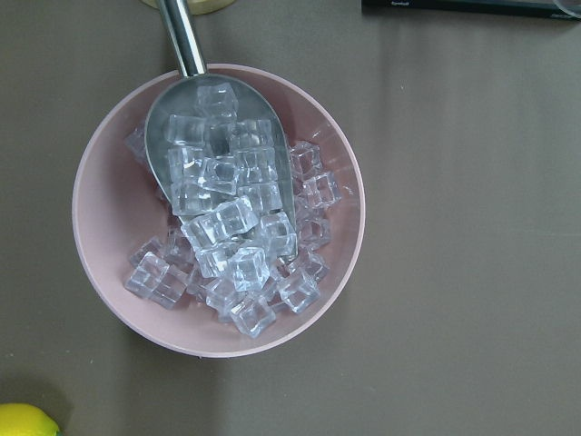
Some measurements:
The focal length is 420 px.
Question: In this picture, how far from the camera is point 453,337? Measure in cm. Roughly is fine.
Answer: 38 centimetres.

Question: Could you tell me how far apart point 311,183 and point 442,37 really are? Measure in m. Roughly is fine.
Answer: 0.19 metres.

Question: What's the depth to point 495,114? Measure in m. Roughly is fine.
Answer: 0.38 metres.

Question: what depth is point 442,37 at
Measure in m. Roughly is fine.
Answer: 0.39 metres.

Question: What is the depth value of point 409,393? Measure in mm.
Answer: 382 millimetres.

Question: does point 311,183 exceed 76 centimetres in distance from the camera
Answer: No.

